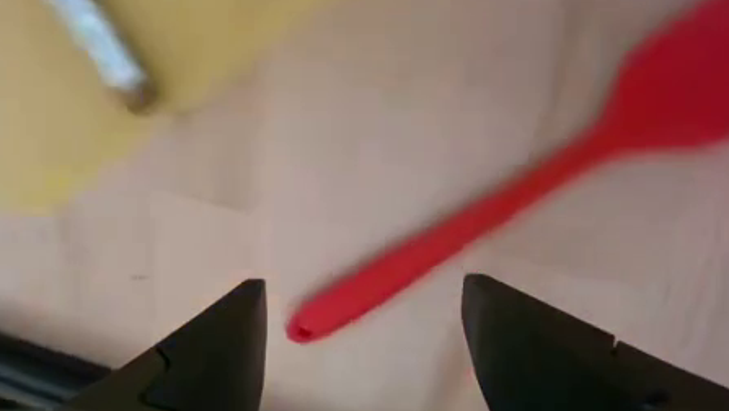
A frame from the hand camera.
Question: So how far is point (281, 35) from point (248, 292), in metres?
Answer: Roughly 0.113 m

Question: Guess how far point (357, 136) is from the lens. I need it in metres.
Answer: Roughly 0.193 m

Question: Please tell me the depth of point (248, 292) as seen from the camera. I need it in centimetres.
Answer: Roughly 9.6 cm

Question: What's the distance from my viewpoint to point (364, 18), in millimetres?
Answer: Roughly 173 mm

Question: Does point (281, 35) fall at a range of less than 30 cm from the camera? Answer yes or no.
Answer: Yes

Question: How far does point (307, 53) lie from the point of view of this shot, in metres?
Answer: Roughly 0.182 m

